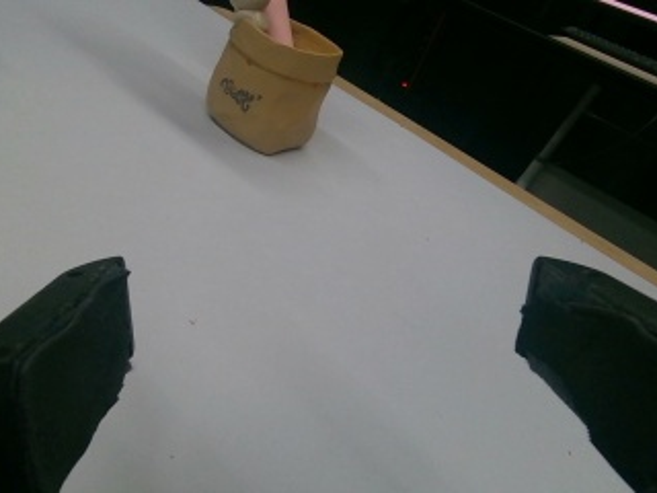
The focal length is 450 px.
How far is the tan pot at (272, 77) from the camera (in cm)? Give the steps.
Real size ≈ 7.6 cm
Opposite edges: (218, 64), (320, 103)
Size in the image = √((320 - 218)² + (103 - 64)²) = 109 px
Depth = focal length · real size / size in the image = 450 · 7.6 / 109 = 31.4 cm
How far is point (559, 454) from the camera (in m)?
0.196
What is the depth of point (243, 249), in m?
0.236
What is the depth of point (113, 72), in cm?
35.0
